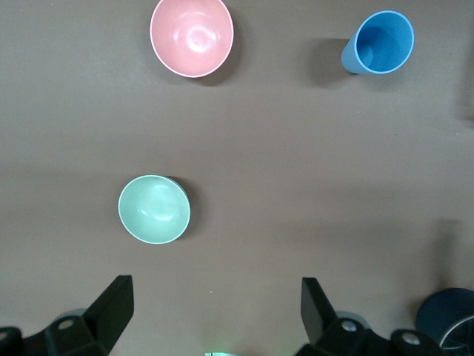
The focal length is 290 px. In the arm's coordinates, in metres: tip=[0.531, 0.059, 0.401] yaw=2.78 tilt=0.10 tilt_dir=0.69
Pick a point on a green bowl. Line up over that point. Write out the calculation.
Green bowl: pixel (153, 203)
Where the gripper would land: (241, 168)
Gap right in the picture ≈ -0.176 m
Gap up in the picture ≈ -0.071 m
Picture right, in the arm's axes = (cos(yaw), sin(yaw)) = (cos(2.78), sin(2.78)) = (-0.935, 0.354)
Picture up, in the arm's axes = (-sin(yaw), cos(yaw)) = (-0.354, -0.935)
Move = gap right * picture right + gap up * picture up = -0.176 * (-0.935, 0.354) + (-0.071) * (-0.354, -0.935) = (0.190, 0.004) m
New position = tip + move = (0.531, 0.059) + (0.190, 0.004) = (0.721, 0.063) m
Distance to move = sqrt(0.190^2 + 0.004^2) = 0.190 m
Lined up before the move (within 0.02 m)? 0.190 >= 0.02, so no
